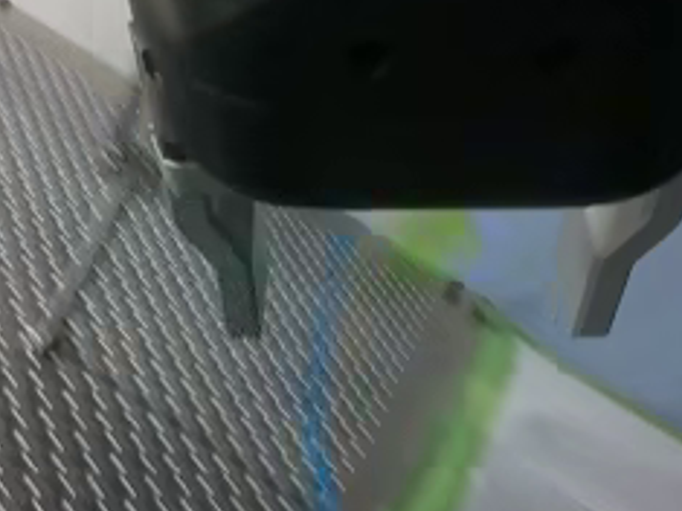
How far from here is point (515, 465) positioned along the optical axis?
1.969ft

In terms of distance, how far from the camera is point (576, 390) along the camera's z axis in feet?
2.487

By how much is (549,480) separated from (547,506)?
0.033 metres

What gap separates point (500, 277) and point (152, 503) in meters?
0.661

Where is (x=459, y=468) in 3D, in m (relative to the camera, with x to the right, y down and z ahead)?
(0.076, 0.136, 0.557)

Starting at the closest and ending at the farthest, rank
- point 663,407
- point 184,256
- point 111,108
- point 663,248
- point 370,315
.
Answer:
1. point 184,256
2. point 370,315
3. point 111,108
4. point 663,407
5. point 663,248

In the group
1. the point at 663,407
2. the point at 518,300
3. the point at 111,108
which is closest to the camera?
the point at 111,108

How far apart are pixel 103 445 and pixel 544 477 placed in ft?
1.062

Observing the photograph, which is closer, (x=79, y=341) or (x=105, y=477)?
(x=105, y=477)

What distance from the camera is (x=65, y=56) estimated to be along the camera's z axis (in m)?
0.801

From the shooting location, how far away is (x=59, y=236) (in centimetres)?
55.3

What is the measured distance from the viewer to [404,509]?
0.495 meters

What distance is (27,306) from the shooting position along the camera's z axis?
0.478 m

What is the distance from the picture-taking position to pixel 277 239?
2.292 feet

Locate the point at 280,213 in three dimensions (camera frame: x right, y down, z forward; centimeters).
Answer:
(-5.1, -3.5, 74.5)

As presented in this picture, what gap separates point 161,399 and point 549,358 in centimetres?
43.4

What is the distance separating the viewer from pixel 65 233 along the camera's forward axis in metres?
0.557

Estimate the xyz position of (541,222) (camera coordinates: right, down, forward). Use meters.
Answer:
(0.244, -0.041, 1.075)

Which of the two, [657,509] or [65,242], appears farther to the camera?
[657,509]

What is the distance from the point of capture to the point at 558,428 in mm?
682

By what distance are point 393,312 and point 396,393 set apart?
11.4cm

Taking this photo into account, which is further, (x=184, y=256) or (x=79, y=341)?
(x=184, y=256)

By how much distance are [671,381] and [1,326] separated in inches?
28.05
